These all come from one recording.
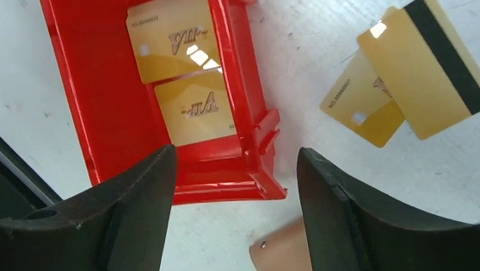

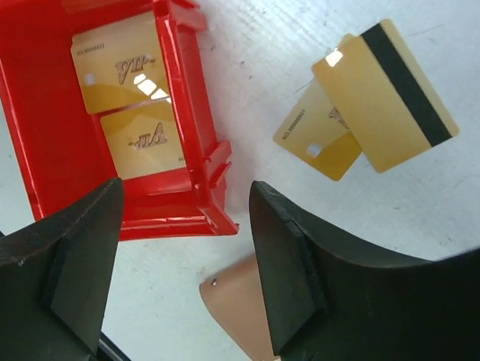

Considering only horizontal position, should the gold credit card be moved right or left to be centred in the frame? left
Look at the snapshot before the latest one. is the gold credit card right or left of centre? right
